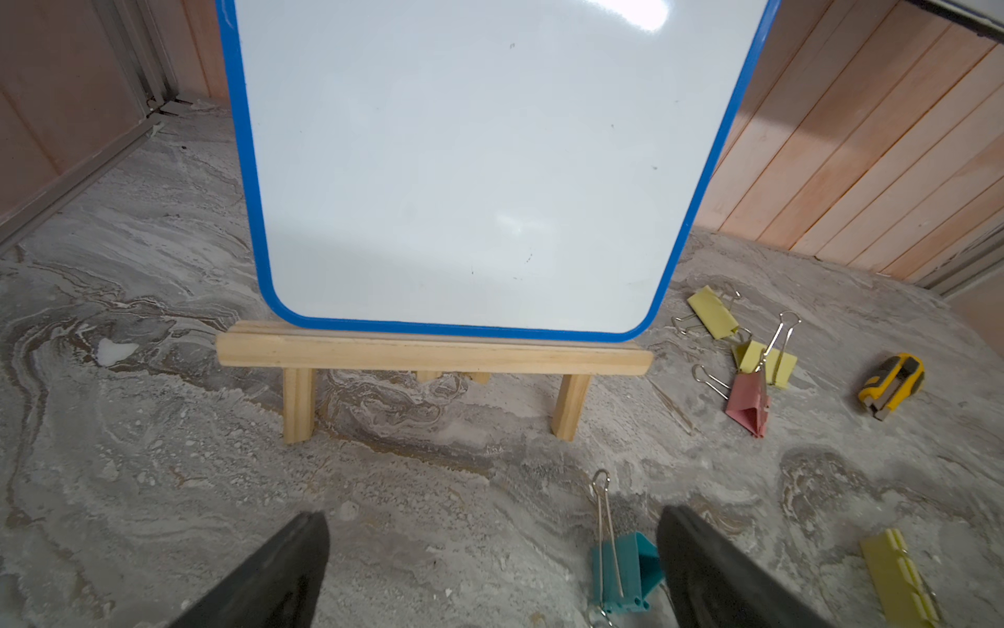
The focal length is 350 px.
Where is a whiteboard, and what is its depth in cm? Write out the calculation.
Location: (479, 151)
Endpoints: (242, 170), (712, 170)
Size in the image = 712 - 242 = 470 px
Real size: about 20.7 cm
Distance from the camera = focal length * real size / size in the image = 350 * 20.7 / 470 = 15.4 cm
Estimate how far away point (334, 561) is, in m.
0.186
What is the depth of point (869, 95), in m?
0.405
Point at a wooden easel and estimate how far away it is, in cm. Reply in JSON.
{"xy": [259, 343], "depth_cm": 15.8}
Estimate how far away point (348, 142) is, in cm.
13.9
